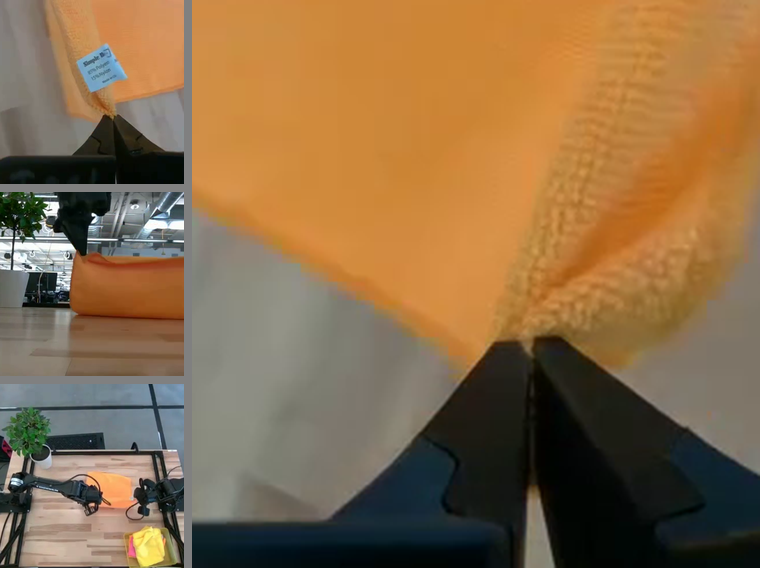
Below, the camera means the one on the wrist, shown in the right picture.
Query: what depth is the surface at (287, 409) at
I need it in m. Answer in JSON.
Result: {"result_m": 0.249}
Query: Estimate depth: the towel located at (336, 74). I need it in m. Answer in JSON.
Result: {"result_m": 0.234}
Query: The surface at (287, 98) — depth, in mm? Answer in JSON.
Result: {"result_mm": 236}
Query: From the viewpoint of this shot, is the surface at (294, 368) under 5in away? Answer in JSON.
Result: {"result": false}
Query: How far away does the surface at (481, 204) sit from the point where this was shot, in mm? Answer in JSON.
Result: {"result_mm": 234}
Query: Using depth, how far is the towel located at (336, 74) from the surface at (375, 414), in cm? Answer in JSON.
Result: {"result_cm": 11.1}
